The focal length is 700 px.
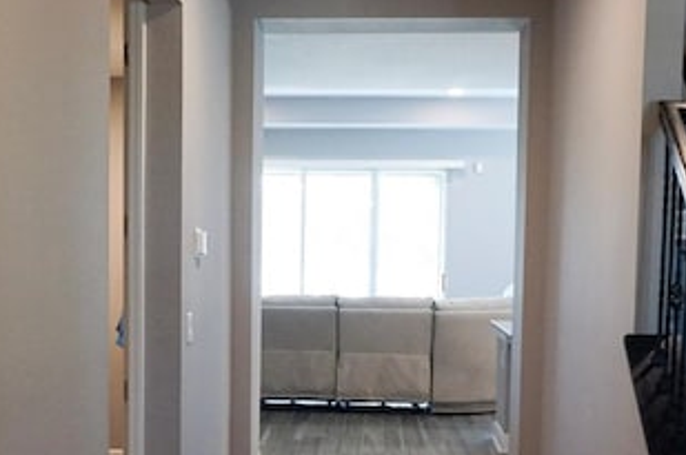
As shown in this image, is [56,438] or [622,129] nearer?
[56,438]

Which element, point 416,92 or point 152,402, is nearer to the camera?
point 152,402

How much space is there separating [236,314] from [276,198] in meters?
5.61

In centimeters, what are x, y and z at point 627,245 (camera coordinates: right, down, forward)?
(92, 6, 219)

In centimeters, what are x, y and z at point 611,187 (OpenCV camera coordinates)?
(93, -14, 237)

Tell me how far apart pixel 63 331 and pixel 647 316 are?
5.38 feet

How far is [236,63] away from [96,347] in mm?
2017

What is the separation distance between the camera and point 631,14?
7.38 ft

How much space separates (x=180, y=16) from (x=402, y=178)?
251 inches

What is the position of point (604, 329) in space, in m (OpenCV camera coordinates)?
(0.92, 0.36, 2.37)

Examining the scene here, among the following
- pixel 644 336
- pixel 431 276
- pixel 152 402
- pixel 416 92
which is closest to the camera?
pixel 644 336

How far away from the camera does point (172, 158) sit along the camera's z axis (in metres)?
2.61

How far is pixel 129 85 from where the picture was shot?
103 inches

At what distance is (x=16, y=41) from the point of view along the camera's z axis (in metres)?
1.45

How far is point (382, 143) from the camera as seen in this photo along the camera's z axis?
338 inches

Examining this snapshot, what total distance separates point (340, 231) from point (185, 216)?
6.34 meters

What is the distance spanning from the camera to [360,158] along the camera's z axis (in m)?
8.61

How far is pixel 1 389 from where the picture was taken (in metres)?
1.37

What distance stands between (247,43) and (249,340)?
1.47 m

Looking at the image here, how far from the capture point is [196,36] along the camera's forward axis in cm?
284

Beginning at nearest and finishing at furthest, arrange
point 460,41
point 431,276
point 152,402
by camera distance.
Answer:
1. point 152,402
2. point 460,41
3. point 431,276

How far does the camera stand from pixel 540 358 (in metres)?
3.34

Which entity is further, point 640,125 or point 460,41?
point 460,41
